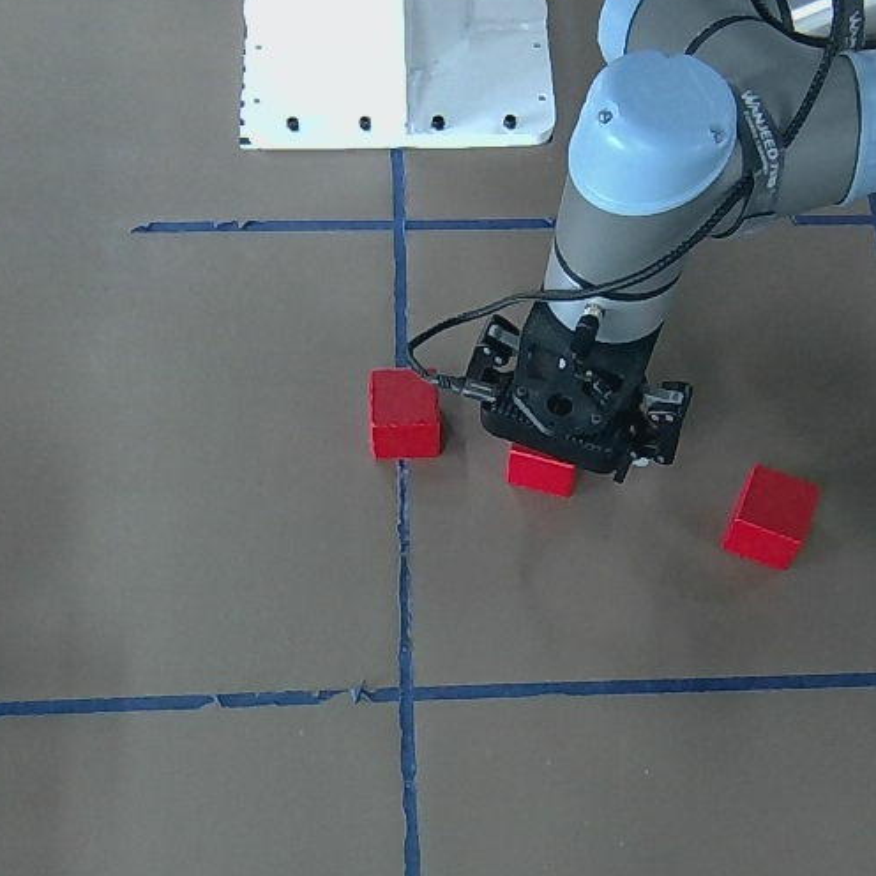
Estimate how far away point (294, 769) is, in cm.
81.0
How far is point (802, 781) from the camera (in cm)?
82.2
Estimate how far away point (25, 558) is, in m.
0.863
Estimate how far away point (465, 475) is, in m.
0.903
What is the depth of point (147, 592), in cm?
85.6
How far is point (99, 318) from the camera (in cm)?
95.3
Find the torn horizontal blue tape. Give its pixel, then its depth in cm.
(80, 705), 82.0 cm
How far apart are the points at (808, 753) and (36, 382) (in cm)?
62.6
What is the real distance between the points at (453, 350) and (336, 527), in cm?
17.4
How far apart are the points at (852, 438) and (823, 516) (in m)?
0.071
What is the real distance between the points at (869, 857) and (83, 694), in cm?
53.5
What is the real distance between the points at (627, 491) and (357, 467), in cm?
20.1
